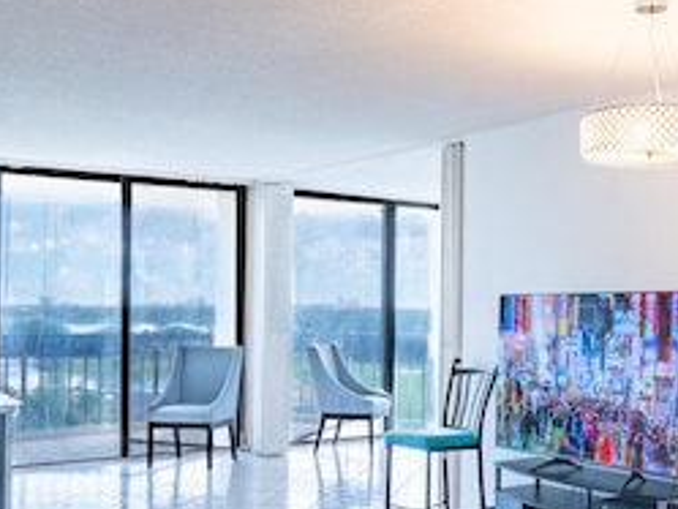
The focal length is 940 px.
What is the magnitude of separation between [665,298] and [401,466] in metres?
3.73

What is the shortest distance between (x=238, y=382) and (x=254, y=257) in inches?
46.0

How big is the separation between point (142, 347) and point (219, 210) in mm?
1337

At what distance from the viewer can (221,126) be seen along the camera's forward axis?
5.86m

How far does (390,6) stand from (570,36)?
73 cm

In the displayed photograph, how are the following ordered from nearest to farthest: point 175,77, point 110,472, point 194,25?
point 194,25, point 175,77, point 110,472

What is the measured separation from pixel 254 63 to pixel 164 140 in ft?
7.21

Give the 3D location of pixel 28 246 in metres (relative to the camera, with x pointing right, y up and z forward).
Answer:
(-2.34, 0.04, 7.85)

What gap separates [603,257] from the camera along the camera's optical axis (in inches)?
183

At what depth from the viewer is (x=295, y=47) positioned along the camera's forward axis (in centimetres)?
404

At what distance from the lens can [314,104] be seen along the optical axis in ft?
16.9

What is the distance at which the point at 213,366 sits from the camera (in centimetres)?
792

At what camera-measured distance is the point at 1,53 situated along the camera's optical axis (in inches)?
173

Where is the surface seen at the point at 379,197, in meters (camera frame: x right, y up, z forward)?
(0.42, 0.53, 8.98)

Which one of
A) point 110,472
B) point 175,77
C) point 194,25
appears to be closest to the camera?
point 194,25

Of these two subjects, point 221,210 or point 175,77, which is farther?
point 221,210

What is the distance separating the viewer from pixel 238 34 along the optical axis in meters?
3.88

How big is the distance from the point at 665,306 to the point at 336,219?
5069 millimetres

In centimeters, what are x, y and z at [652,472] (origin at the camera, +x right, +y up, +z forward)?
(137, -96, 391)

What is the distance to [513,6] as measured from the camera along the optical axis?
3.31 metres

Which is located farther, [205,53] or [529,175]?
[529,175]

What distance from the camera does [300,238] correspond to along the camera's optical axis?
8.62 meters
